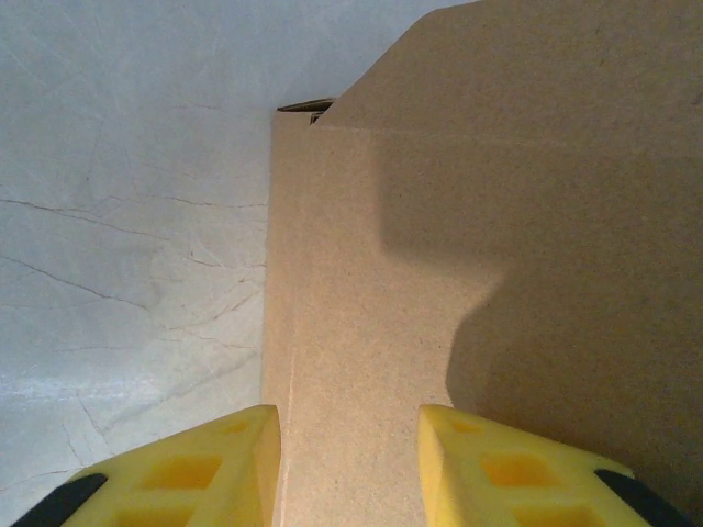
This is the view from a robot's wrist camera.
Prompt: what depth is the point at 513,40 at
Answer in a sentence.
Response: It's roughly 3.6 in from the lens.

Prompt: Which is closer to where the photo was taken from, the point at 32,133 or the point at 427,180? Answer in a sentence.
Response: The point at 427,180 is closer to the camera.

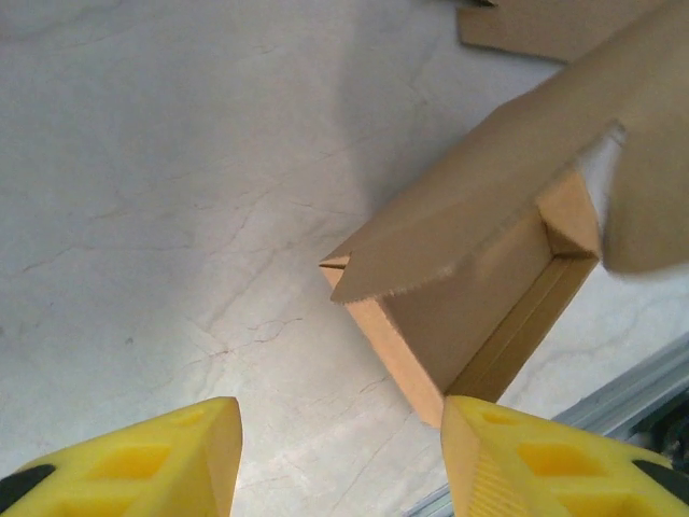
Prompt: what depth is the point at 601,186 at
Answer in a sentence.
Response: It's roughly 15.8 in from the lens.

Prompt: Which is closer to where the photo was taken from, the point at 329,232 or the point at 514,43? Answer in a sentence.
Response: The point at 329,232 is closer to the camera.

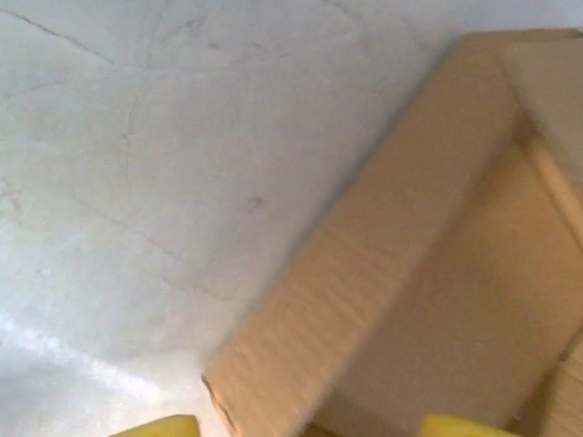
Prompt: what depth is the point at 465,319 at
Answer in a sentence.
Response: It's roughly 9.0 in from the lens.

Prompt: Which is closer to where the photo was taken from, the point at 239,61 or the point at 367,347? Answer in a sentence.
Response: The point at 239,61 is closer to the camera.

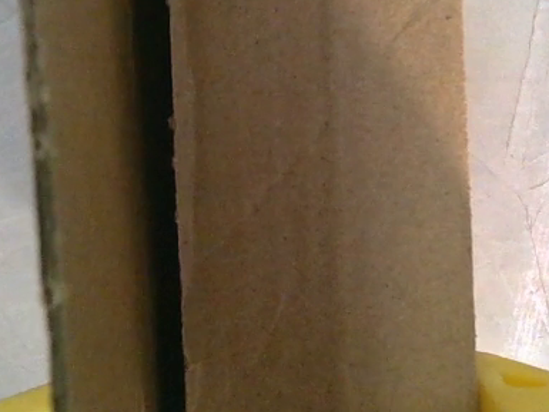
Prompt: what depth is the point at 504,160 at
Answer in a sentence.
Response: It's roughly 8.3 in from the lens.

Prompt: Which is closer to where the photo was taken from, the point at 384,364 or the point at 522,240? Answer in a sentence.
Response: The point at 384,364 is closer to the camera.

